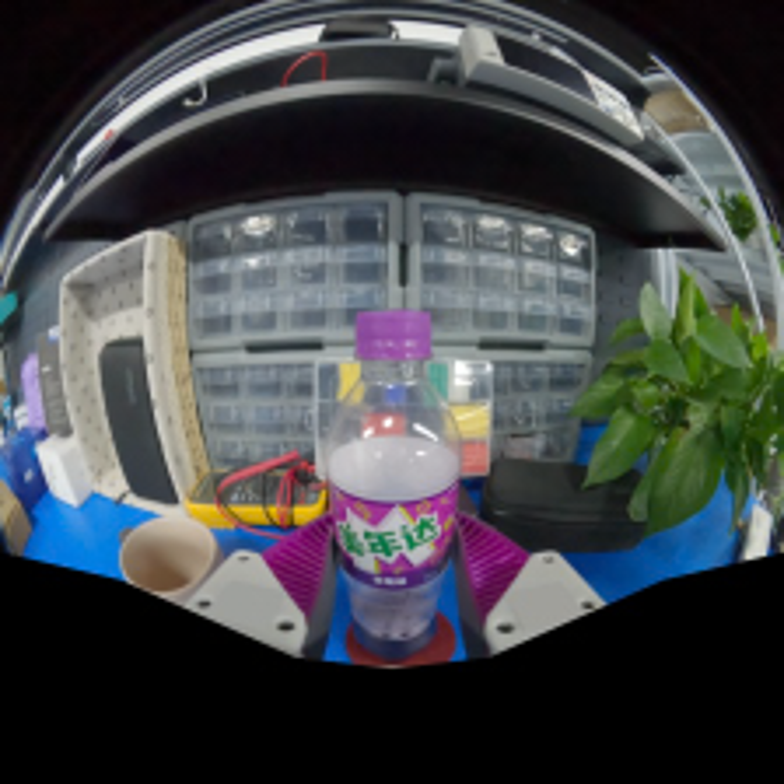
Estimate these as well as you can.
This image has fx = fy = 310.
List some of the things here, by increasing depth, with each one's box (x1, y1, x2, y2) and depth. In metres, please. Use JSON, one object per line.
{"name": "black case", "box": [480, 458, 644, 553], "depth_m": 0.252}
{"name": "yellow multimeter", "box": [186, 469, 329, 528], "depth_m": 0.298}

